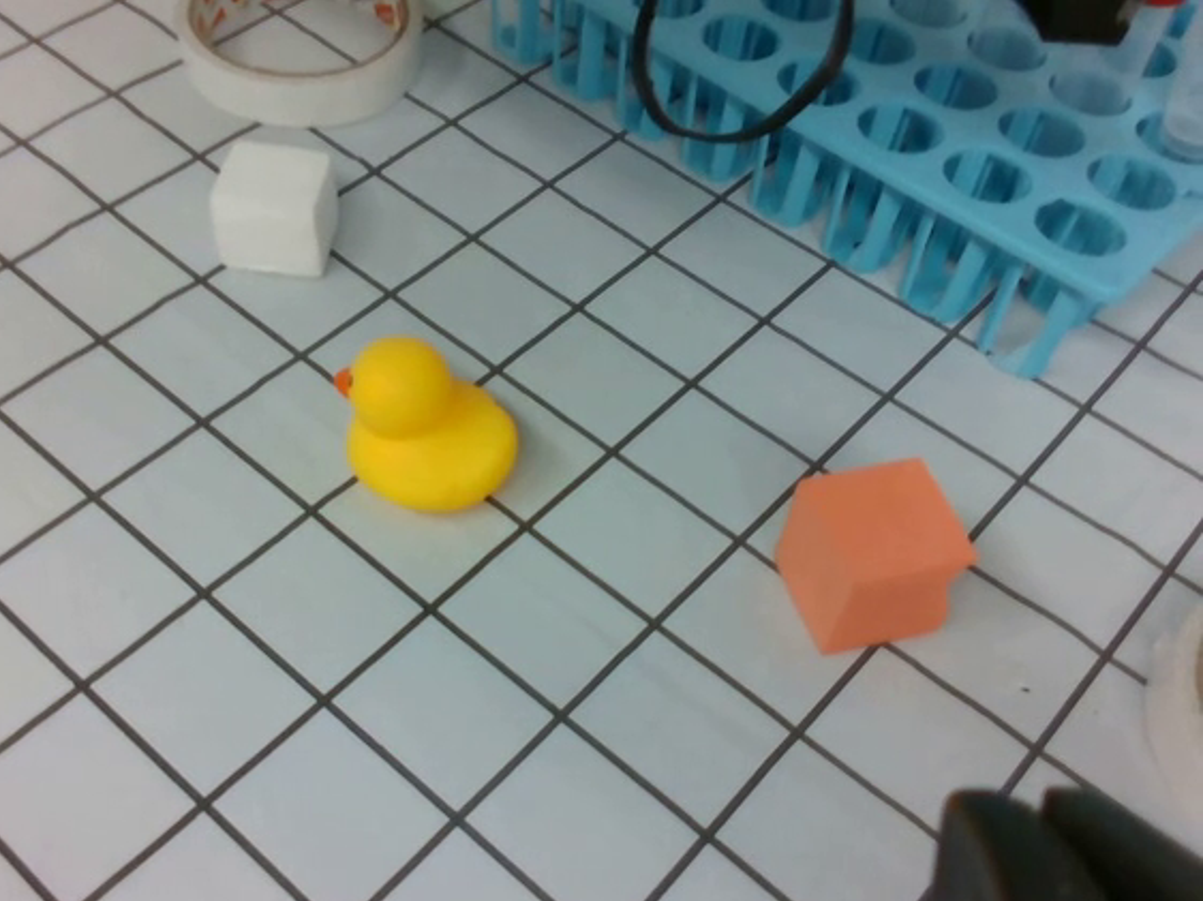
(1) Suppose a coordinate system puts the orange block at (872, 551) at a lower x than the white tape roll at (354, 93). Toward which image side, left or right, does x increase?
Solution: left
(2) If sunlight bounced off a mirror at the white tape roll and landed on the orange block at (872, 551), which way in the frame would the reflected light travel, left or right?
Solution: right
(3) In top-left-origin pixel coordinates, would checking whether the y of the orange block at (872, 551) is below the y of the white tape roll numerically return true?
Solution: no
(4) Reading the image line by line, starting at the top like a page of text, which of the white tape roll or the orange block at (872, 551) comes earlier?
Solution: the white tape roll
